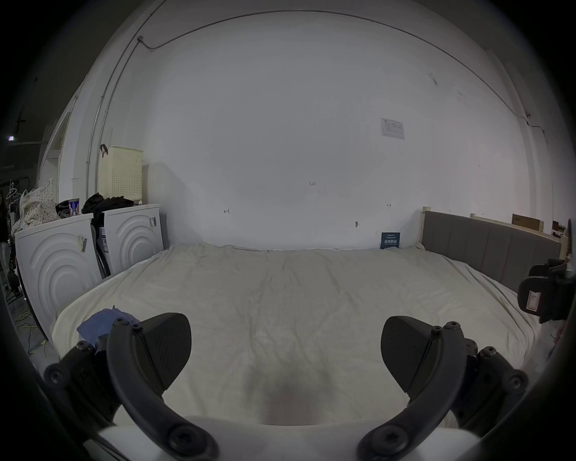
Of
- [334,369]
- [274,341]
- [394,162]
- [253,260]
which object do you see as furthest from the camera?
[394,162]

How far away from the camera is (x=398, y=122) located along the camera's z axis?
1034 mm

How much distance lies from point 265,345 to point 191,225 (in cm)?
123.8

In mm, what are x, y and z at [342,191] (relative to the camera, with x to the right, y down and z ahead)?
(392, -292, 1177)

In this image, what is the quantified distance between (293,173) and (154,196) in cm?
127.8

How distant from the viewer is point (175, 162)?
3.897 ft

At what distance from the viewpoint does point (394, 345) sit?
0.210ft

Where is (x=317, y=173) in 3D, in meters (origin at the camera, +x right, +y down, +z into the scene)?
(0.210, -0.414, 1.163)

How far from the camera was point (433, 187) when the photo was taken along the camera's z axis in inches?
43.65

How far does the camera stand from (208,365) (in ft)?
0.901

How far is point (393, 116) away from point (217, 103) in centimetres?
145.9

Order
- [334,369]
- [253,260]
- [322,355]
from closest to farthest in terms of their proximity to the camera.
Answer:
[334,369]
[322,355]
[253,260]

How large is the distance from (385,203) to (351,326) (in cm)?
106.3

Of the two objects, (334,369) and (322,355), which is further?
(322,355)

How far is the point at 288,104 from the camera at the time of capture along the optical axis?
106.3cm

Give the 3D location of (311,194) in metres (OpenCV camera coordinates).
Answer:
(0.168, -0.262, 1.193)

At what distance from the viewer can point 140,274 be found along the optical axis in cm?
62.3

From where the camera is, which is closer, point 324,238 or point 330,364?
point 330,364

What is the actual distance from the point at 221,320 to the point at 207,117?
1.452m

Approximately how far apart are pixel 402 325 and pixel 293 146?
49.45 inches

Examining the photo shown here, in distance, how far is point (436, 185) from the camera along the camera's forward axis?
1.103 metres

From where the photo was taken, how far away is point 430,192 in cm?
112.1

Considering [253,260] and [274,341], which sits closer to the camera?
[274,341]
